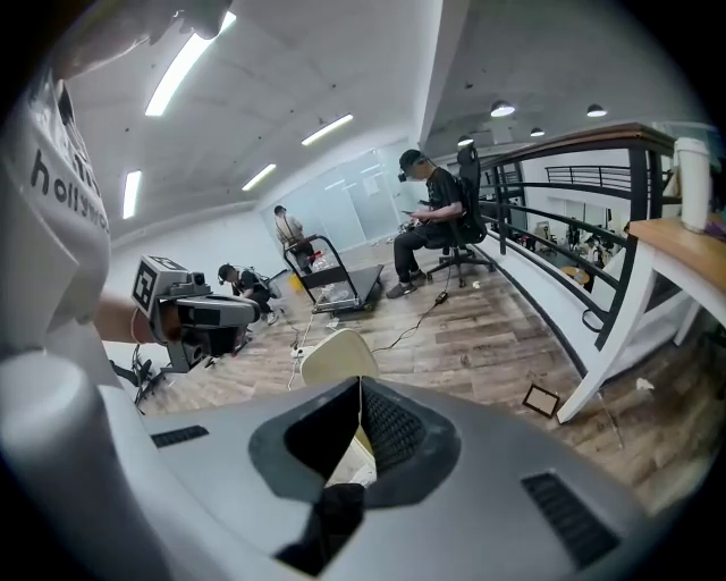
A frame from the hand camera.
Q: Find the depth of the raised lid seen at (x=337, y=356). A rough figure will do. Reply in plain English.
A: In this image, the depth of the raised lid seen at (x=337, y=356) is roughly 0.4 m.
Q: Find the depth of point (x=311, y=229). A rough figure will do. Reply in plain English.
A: In this image, the depth of point (x=311, y=229) is roughly 5.2 m.
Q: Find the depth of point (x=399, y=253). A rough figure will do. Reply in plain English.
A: In this image, the depth of point (x=399, y=253) is roughly 1.6 m.
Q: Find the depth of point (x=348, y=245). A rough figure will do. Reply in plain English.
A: In this image, the depth of point (x=348, y=245) is roughly 5.2 m.
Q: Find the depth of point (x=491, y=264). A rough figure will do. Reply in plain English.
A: In this image, the depth of point (x=491, y=264) is roughly 1.4 m.
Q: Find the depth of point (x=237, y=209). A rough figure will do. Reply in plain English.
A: In this image, the depth of point (x=237, y=209) is roughly 4.6 m.
